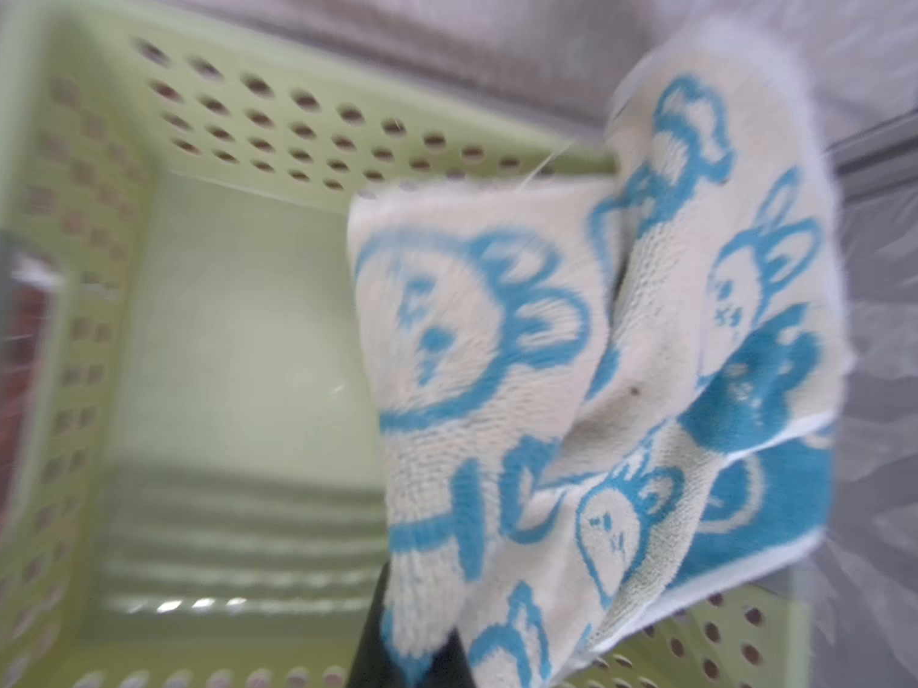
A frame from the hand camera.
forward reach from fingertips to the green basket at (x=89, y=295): 7.5 cm.
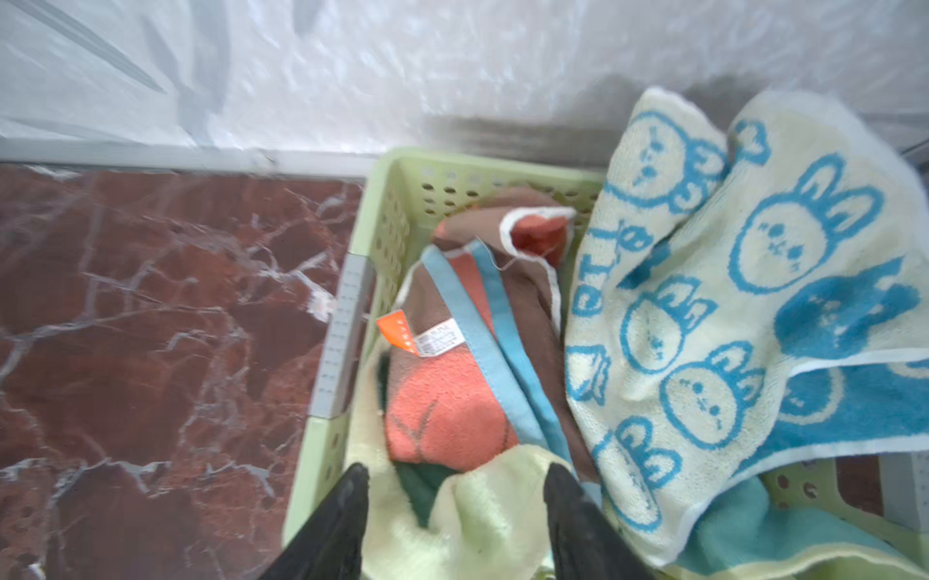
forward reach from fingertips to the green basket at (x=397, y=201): 14.2 cm.
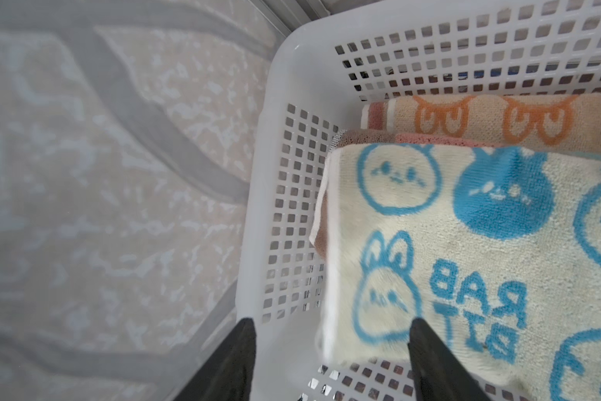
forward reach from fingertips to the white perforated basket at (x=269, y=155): 13.0 cm.
